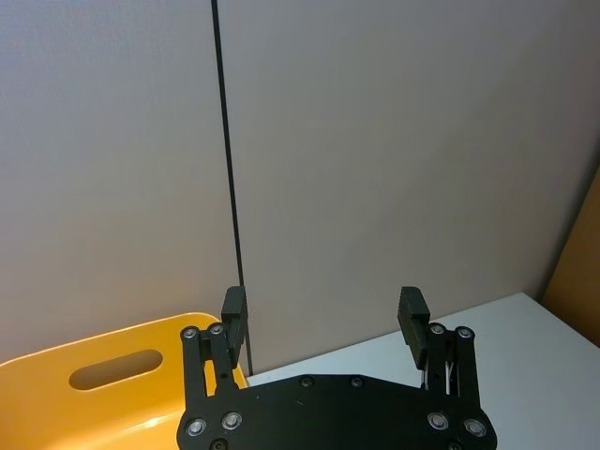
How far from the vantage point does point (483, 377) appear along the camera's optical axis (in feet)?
1.445

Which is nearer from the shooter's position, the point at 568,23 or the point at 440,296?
the point at 568,23

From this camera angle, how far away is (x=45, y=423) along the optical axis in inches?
13.11

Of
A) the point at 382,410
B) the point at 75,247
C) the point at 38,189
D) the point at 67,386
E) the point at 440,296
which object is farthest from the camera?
the point at 440,296

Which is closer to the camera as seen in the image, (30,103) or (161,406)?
(30,103)

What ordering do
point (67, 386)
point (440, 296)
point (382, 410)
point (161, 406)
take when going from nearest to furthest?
point (382, 410) → point (67, 386) → point (161, 406) → point (440, 296)

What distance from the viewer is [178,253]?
322mm

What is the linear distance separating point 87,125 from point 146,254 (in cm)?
11.3

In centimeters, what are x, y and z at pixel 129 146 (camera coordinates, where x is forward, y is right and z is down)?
(26.6, -12.5, -5.7)

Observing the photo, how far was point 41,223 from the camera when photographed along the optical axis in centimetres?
27.0

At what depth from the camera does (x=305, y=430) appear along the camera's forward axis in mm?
106

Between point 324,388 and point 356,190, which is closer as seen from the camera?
point 324,388

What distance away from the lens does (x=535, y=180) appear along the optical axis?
44.3 cm

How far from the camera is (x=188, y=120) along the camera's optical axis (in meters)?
0.271

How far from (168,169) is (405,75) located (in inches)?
8.35

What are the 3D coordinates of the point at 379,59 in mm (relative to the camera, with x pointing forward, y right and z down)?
(299, 63, -135)

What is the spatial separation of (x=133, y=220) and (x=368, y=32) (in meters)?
0.238

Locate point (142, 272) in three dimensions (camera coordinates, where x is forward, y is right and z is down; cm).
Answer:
(31.8, -13.8, 4.1)

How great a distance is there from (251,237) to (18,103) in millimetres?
194

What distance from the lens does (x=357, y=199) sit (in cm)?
36.2

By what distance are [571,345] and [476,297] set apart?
0.418ft

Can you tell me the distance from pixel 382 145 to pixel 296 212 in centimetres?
10.1

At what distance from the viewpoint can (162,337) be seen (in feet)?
1.141
